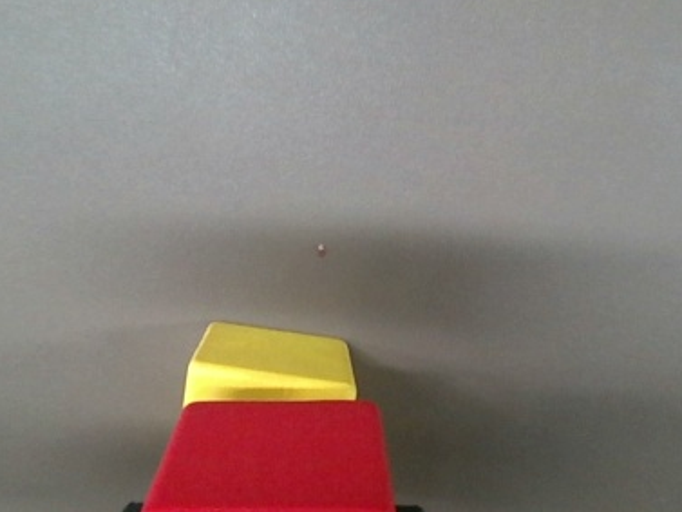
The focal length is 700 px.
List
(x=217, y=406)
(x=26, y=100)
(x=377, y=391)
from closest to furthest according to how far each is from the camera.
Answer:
(x=217, y=406) → (x=26, y=100) → (x=377, y=391)

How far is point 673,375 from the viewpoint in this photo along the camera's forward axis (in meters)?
0.262

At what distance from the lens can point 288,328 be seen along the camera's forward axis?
251 mm

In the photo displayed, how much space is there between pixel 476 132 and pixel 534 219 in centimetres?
3.7

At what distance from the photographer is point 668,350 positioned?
0.854ft

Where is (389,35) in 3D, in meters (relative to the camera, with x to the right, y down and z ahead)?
(0.016, -0.073, 0.236)

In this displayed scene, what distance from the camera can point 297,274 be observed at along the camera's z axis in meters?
0.248

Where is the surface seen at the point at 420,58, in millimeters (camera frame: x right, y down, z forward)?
(26, -66, 238)

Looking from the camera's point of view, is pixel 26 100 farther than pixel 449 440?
No

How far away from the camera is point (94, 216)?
0.241 m

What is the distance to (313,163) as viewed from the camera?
242 mm

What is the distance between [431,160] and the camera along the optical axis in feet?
0.801

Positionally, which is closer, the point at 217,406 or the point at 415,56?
the point at 217,406

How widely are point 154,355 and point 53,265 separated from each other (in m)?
0.048

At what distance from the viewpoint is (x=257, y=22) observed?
233 mm

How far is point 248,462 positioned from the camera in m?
0.154

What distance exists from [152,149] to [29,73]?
47mm

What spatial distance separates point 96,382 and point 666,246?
0.692 feet

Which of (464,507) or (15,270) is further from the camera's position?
(464,507)

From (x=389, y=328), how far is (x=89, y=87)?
0.133m

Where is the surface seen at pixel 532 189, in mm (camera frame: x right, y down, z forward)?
(67, -23, 248)

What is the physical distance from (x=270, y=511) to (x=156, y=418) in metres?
0.128

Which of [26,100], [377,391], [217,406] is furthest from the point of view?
[377,391]
